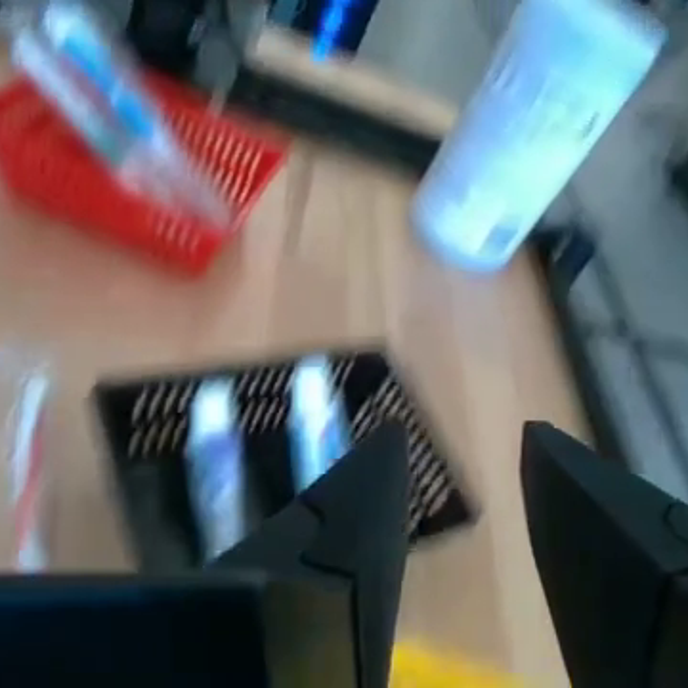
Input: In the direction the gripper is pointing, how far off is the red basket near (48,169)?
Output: 10.2 in
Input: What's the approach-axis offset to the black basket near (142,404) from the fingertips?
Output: 6.0 in
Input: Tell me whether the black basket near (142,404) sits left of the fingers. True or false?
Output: true
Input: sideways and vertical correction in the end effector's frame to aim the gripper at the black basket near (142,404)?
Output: 5.2 in left, 2.7 in down
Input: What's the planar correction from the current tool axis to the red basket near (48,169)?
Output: 8.5 in left, 1.0 in up
